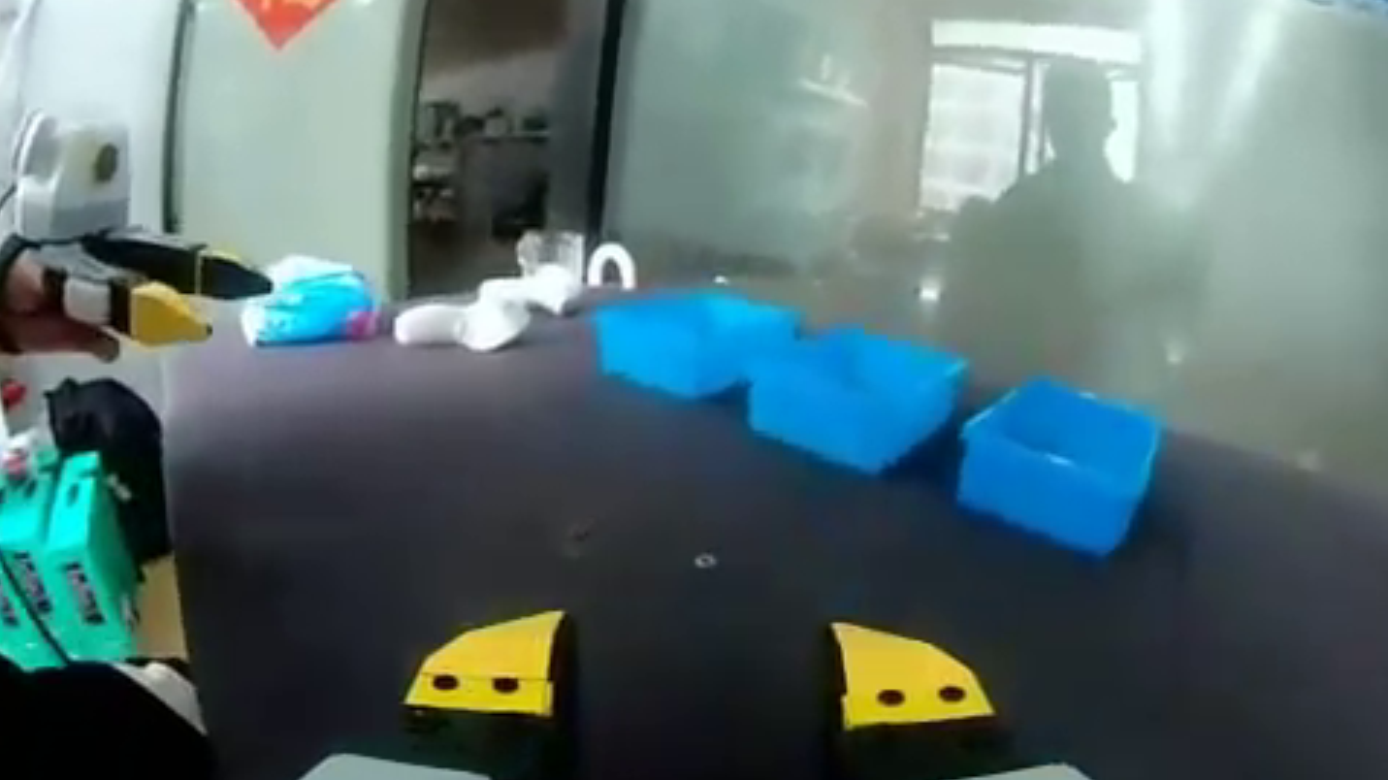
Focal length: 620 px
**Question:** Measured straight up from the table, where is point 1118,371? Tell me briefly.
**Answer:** Its height is 40 mm.

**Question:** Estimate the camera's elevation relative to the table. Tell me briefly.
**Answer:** The camera is at 176 mm.

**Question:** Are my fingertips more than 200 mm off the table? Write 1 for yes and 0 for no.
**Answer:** 0

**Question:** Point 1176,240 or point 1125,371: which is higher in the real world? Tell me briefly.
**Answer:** Point 1176,240 is higher.

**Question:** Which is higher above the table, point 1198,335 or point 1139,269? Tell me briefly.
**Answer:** Point 1139,269 is higher.

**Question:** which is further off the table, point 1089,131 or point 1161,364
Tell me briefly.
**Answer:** Point 1089,131 is higher.

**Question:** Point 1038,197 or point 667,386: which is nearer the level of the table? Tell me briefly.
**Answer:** Point 667,386 is lower.

